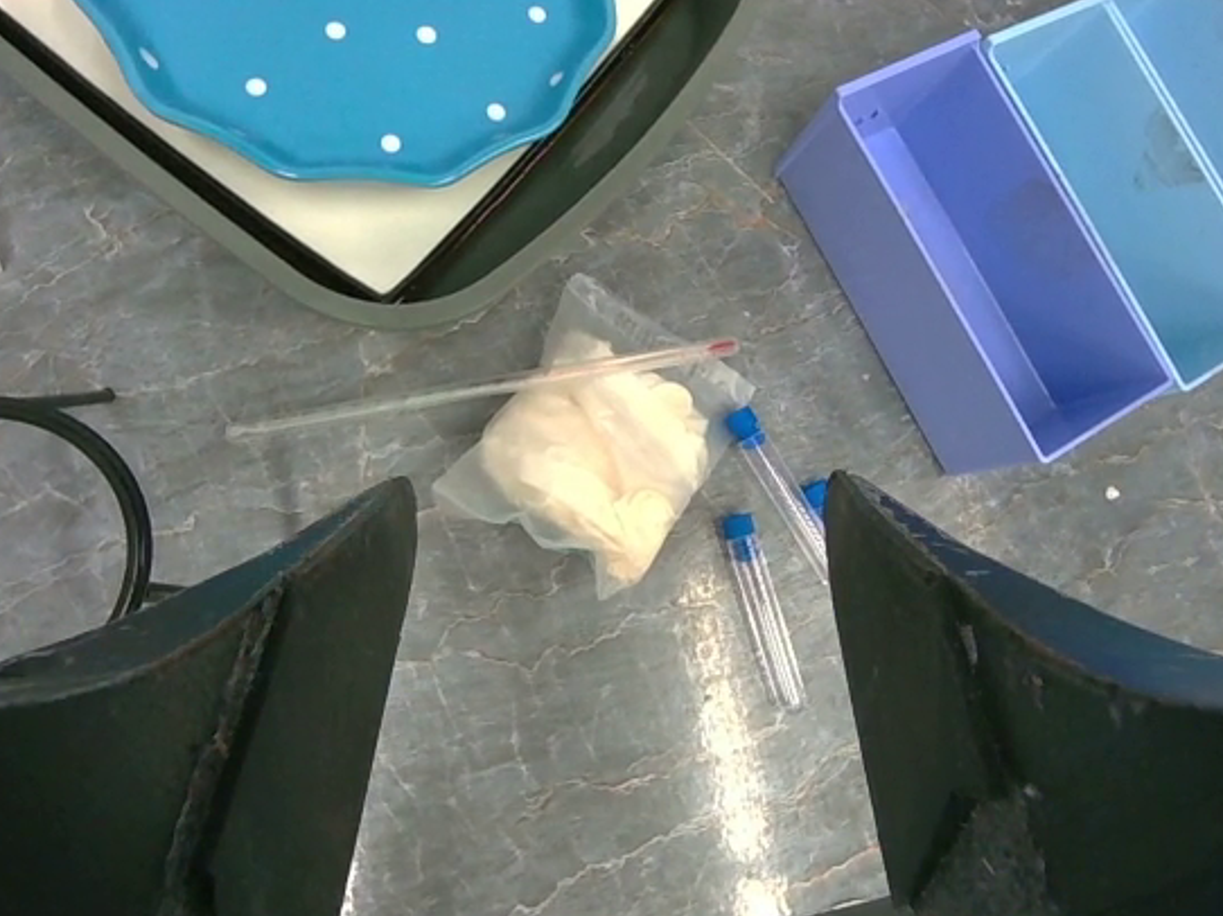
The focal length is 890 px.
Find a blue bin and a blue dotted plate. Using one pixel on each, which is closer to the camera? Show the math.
Blue bin: at (1009, 339), depth ≈ 42.2 cm
Blue dotted plate: at (348, 12), depth ≈ 33.4 cm
Depths: 33.4 < 42.2
Closer: blue dotted plate
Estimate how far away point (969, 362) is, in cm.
34.9
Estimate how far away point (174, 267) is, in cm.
35.3
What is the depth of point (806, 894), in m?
0.357
